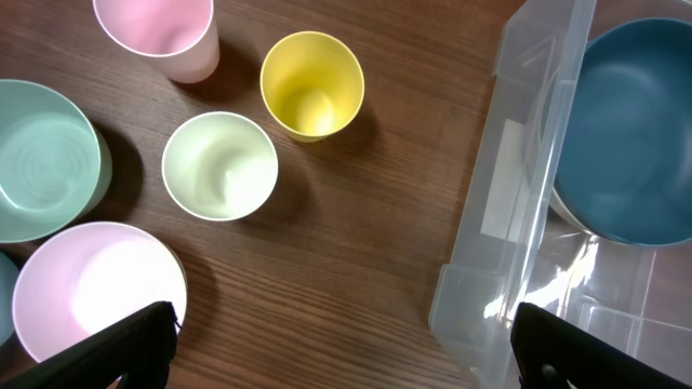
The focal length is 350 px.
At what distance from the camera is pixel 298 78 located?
317mm

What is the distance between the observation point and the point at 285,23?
338 millimetres

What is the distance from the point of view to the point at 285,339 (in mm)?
327

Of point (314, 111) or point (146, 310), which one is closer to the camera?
point (146, 310)

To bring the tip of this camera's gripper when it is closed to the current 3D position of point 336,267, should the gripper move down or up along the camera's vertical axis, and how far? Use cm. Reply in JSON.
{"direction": "down", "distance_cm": 3.5}

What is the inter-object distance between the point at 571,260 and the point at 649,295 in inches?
4.20

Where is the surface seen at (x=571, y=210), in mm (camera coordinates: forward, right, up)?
(319, 206, -14)

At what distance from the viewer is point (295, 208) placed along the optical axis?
13.10 inches

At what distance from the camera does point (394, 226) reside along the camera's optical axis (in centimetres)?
34.7

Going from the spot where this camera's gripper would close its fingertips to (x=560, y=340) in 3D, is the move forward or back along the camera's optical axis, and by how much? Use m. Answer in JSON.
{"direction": "back", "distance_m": 0.021}

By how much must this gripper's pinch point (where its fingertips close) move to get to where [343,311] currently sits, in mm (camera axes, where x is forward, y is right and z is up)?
(241, -2, -78)

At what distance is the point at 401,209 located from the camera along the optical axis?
1.145ft

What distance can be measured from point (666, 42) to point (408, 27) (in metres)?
0.24

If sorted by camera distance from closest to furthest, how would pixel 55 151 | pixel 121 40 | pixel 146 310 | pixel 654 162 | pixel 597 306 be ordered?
pixel 146 310, pixel 121 40, pixel 55 151, pixel 654 162, pixel 597 306

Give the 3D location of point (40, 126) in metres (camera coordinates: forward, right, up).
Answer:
(0.300, -0.264, 0.059)

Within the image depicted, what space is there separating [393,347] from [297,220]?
155 millimetres

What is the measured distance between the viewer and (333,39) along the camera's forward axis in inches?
10.17

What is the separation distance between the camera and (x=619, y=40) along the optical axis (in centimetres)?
32.5

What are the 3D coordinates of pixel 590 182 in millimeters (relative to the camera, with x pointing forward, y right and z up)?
(361, 254, 14)

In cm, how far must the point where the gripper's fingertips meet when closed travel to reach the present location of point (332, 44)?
22.5

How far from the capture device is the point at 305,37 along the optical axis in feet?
0.85

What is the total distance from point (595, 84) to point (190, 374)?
0.48m

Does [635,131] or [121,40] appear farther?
[635,131]

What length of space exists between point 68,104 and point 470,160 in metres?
0.36

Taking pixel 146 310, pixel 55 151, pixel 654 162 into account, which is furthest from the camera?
pixel 654 162

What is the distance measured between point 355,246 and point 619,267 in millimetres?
299
